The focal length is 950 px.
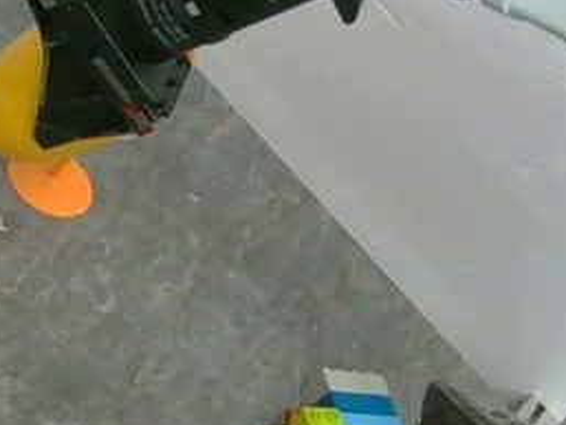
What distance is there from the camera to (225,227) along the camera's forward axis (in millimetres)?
854

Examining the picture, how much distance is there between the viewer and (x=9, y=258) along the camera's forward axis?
68.4 centimetres

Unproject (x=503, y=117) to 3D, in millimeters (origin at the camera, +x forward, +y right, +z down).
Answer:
(894, 193, -83)

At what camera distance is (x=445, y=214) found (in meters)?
0.950

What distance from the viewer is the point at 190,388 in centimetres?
70.7

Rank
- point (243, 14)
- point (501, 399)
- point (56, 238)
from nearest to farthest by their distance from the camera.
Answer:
point (243, 14) < point (56, 238) < point (501, 399)

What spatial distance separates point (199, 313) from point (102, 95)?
0.992 ft

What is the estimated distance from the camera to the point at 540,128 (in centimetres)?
87.7

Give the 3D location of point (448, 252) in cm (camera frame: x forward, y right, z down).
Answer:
(95.9, 15.7, 4.0)

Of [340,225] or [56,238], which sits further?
[340,225]

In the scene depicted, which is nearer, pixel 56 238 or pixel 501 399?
pixel 56 238

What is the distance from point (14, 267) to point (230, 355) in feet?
0.611

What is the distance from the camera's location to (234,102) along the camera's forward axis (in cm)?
104.5

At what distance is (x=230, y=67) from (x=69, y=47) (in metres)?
0.557

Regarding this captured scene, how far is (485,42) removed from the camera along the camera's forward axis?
883mm

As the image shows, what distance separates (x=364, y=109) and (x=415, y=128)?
55 millimetres

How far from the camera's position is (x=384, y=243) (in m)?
0.993

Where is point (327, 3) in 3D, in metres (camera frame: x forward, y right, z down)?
(0.952, 0.038, -0.201)

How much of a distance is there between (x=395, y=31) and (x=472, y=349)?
314 mm

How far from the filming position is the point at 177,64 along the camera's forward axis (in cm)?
49.8

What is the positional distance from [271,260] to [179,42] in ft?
1.377

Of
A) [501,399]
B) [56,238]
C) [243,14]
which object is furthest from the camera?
[501,399]
